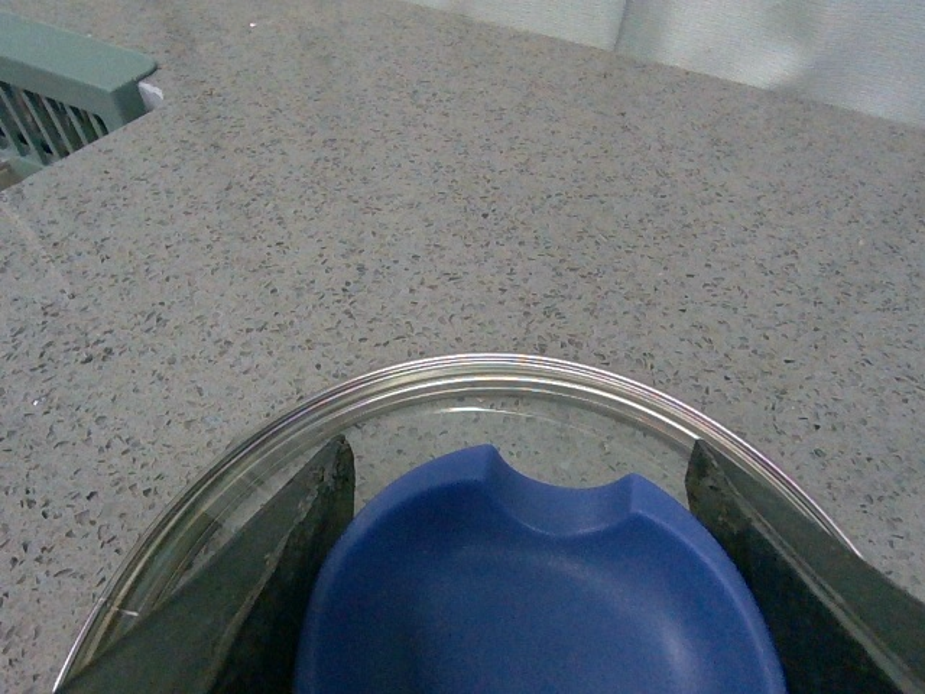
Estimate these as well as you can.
What about the green vent seen at x=65, y=87, within 500 millimetres of the jaw tips? (yes/no) -> Yes.
